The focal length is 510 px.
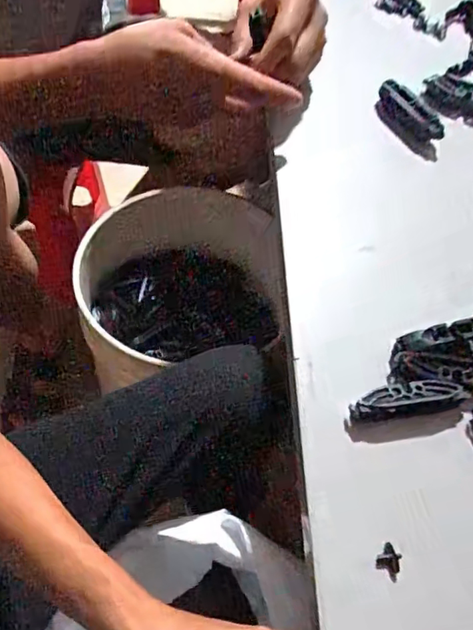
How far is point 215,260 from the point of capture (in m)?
0.802

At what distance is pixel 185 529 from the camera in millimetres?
430

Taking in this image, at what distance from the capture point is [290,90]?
611 mm

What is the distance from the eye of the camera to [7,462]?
303mm

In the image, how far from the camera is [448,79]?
606mm

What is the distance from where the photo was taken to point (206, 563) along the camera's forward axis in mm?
451

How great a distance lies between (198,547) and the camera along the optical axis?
1.447 feet

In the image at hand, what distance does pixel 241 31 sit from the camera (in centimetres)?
53.2
